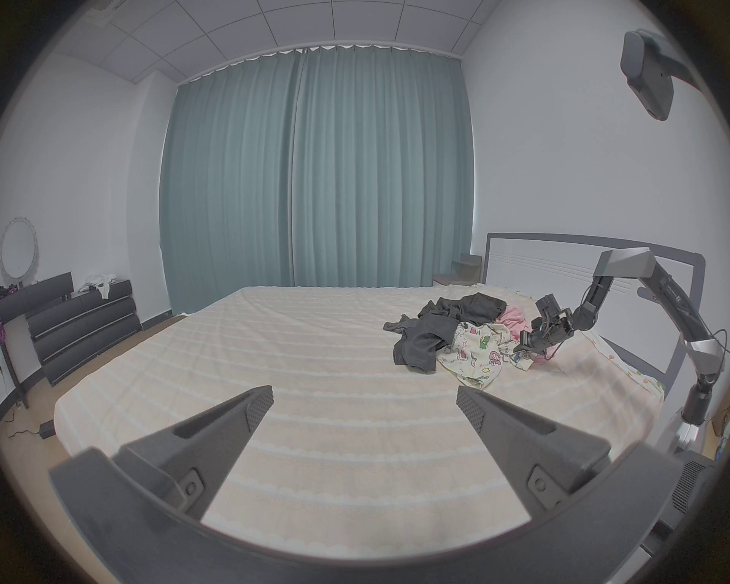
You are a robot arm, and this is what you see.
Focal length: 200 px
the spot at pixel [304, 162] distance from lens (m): 1.48
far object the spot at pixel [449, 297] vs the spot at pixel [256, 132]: spot at pixel [256, 132]
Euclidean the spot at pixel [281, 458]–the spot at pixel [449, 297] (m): 1.12
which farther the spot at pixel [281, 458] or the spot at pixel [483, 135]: spot at pixel [483, 135]
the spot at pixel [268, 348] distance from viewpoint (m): 0.60
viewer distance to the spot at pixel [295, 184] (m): 1.52
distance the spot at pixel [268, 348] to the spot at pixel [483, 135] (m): 2.21
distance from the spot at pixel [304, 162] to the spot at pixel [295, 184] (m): 0.21
